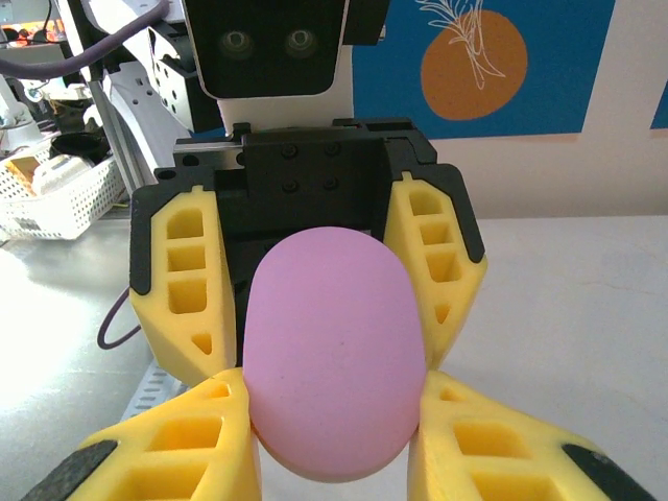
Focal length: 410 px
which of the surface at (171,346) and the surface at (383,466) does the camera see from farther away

surface at (171,346)

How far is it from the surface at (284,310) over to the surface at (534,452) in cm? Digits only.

5.5

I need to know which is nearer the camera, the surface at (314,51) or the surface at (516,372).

surface at (314,51)

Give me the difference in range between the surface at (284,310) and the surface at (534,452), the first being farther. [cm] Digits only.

3.2

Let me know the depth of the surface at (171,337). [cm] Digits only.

10.9

